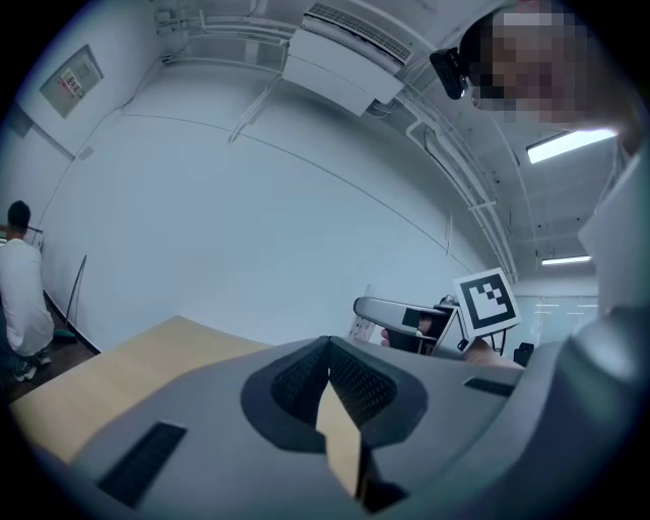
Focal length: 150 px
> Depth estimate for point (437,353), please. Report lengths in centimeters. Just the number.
11.1
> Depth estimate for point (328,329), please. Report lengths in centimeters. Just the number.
103.9
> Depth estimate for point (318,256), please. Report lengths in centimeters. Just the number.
104.3
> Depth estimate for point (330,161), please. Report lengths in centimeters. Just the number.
113.0
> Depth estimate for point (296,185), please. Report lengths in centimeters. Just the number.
101.6
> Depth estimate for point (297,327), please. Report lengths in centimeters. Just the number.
96.2
